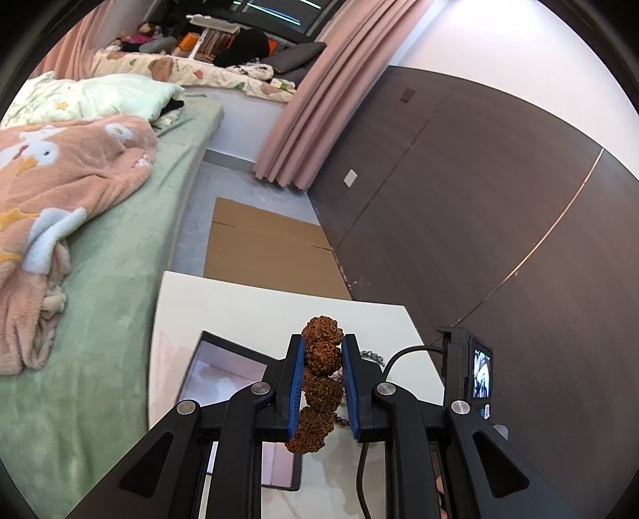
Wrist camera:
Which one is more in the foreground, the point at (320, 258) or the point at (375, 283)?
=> the point at (375, 283)
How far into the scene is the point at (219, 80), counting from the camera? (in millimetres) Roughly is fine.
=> 1029 mm
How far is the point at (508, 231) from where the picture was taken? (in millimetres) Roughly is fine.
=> 592 mm
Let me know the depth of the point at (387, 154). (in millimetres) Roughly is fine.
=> 1110 mm
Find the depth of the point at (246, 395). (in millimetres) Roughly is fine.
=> 74 mm
